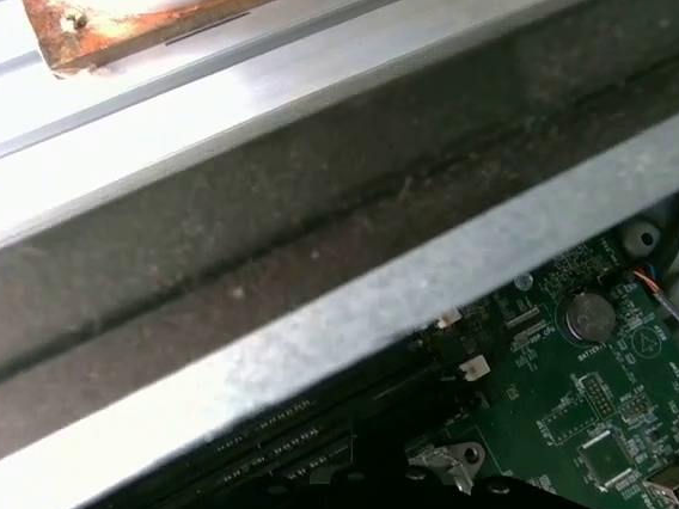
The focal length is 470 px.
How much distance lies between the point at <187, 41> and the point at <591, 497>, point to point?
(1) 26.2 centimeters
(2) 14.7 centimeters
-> (1) 26.2 centimeters
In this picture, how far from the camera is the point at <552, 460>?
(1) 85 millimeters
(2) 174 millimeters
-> (2) 174 millimeters
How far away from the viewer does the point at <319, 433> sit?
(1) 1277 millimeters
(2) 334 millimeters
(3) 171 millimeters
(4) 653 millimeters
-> (3) 171 millimeters
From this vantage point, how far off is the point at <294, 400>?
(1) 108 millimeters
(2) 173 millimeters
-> (2) 173 millimeters
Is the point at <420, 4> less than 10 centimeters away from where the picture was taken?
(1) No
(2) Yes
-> (1) No
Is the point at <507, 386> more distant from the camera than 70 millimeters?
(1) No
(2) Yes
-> (2) Yes
